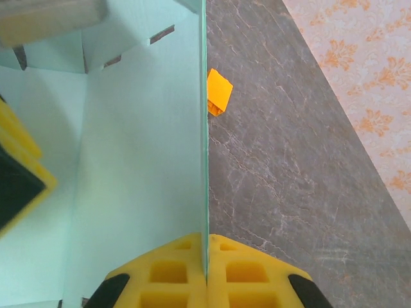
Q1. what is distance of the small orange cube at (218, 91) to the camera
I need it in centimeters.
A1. 26.0cm

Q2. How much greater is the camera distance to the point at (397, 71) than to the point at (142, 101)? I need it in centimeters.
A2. 26.7cm

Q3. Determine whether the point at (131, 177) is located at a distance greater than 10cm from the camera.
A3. yep

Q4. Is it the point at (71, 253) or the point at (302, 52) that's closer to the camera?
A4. the point at (71, 253)

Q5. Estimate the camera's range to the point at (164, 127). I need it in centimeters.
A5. 12.3cm

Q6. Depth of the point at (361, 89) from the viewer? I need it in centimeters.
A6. 44.7cm

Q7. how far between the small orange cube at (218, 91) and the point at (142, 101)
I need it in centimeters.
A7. 13.7cm

